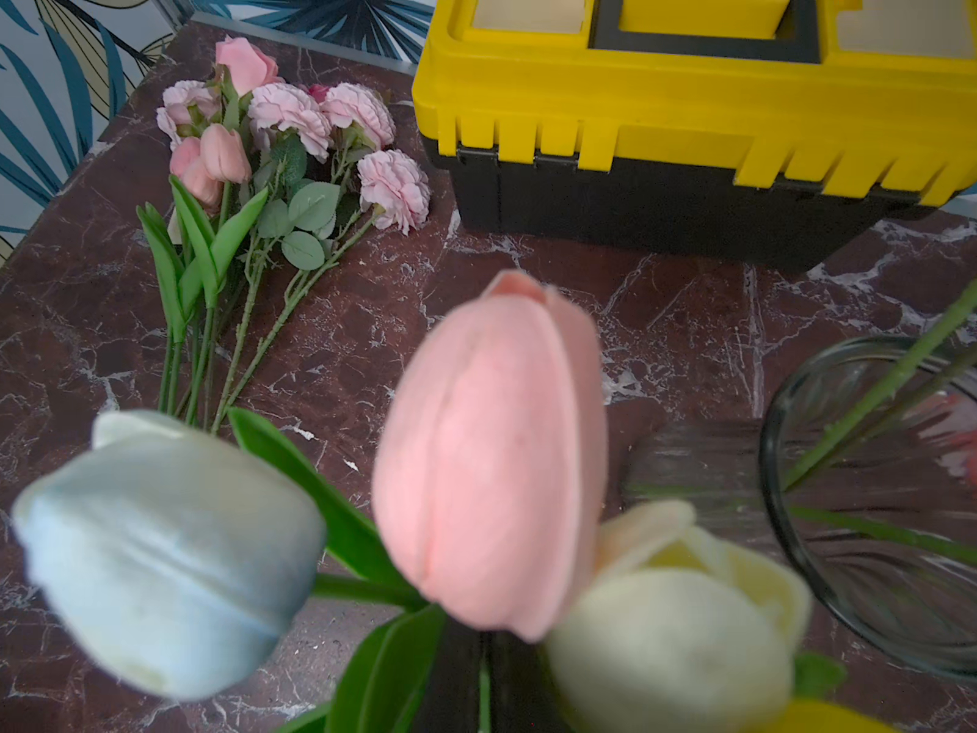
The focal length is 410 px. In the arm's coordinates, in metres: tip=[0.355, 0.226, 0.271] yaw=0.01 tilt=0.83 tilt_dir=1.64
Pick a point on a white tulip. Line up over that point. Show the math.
White tulip: pixel (172, 538)
Going straight down, the gripper lands at: (502, 551)
Offset right in the picture ≈ -0.043 m
Offset up in the picture ≈ 0.011 m
Picture right, in the arm's axes = (cos(yaw), sin(yaw)) = (cos(0.01), sin(0.01)) = (1.000, 0.010)
Picture up, in the arm's axes = (-sin(yaw), cos(yaw)) = (-0.010, 1.000)
Move = offset right * picture right + offset up * picture up = -0.043 * (1.000, 0.010) + 0.011 * (-0.010, 1.000) = (-0.043, 0.011) m
Target = tip + move = (0.355, 0.226) + (-0.043, 0.011) = (0.312, 0.237) m
Distance to move = sqrt((-0.043)^2 + 0.011^2) = 0.044 m
Lined up already (within 0.02 m)? 0.044 >= 0.02, so no
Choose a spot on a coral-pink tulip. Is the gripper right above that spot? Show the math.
Coral-pink tulip: pixel (221, 146)
Going straight down, the gripper lands at: (502, 551)
Offset right in the picture ≈ -0.236 m
Offset up in the picture ≈ 0.296 m
Picture right, in the arm's axes = (cos(yaw), sin(yaw)) = (cos(0.01), sin(0.01)) = (1.000, 0.010)
Picture up, in the arm's axes = (-sin(yaw), cos(yaw)) = (-0.010, 1.000)
Move = offset right * picture right + offset up * picture up = -0.236 * (1.000, 0.010) + 0.296 * (-0.010, 1.000) = (-0.239, 0.294) m
Target = tip + move = (0.355, 0.226) + (-0.239, 0.294) = (0.116, 0.520) m
Distance to move = sqrt((-0.239)^2 + 0.294^2) = 0.379 m
Lined up (within 0.02 m)? 0.379 >= 0.02, so no
